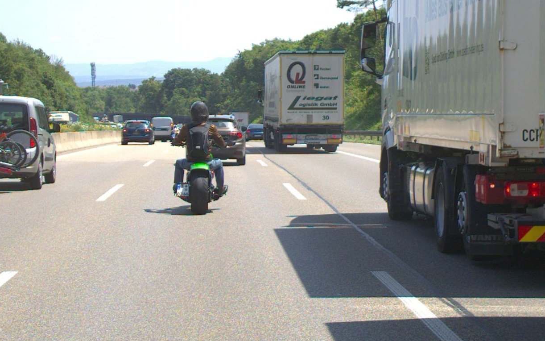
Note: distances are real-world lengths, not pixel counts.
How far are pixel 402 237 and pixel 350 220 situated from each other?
2.71m

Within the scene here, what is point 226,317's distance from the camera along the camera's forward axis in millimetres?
11376

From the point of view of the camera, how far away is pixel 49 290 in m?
12.9

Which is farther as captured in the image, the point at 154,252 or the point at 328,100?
the point at 328,100

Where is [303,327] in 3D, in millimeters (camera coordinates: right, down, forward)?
(216, 1106, 10905)

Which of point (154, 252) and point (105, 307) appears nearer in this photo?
point (105, 307)

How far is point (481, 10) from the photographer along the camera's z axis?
14.5 metres

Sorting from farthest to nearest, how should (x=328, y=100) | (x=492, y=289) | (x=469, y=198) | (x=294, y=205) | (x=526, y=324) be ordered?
(x=328, y=100) > (x=294, y=205) > (x=469, y=198) > (x=492, y=289) > (x=526, y=324)

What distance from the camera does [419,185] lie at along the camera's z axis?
66.5 feet

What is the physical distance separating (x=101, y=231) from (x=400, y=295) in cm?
700

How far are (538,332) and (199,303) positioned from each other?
9.00 ft

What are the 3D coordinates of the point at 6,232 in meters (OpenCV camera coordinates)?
(-3.29, 0.76, 18.85)

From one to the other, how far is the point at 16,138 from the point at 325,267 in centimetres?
1433

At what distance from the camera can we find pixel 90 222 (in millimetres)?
20681

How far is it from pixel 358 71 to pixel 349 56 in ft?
2.34

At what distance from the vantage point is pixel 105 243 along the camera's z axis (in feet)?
57.2

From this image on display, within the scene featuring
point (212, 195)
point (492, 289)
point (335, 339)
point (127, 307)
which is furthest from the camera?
point (212, 195)

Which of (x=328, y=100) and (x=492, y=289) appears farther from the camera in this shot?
(x=328, y=100)

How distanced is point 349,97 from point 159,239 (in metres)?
41.2

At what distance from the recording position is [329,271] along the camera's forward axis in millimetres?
14732

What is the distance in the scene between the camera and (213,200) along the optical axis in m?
21.6

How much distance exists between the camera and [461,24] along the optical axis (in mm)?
15762

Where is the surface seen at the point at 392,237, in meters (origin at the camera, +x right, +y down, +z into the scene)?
(1.46, 0.80, 18.73)
